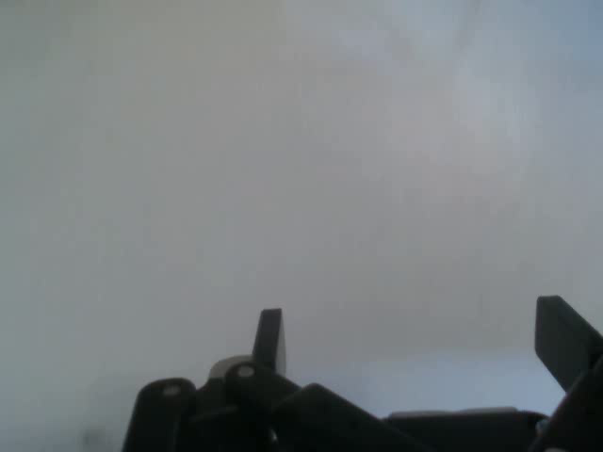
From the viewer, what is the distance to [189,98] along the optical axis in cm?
33.1

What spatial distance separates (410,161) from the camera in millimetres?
338

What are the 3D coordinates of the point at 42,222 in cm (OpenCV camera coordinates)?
(-14.5, -0.1, 32.2)

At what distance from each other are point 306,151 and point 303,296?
0.085m

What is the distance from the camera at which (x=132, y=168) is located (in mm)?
327

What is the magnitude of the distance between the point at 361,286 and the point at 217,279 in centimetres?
8.3

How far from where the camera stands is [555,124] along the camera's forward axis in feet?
1.132

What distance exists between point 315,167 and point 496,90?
118 millimetres

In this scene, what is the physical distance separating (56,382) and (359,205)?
0.196 meters

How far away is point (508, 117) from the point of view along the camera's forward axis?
343 millimetres

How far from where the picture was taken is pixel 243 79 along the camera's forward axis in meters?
0.334

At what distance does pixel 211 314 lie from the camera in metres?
0.324

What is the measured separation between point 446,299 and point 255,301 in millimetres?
111

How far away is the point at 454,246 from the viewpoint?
0.336 metres

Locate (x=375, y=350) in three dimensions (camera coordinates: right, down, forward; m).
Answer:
(0.042, 0.073, 0.329)

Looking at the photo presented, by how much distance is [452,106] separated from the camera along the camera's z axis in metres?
0.342

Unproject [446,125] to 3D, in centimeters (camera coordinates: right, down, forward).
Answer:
(8.6, -5.9, 34.1)

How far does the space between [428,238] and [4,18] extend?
0.901 feet
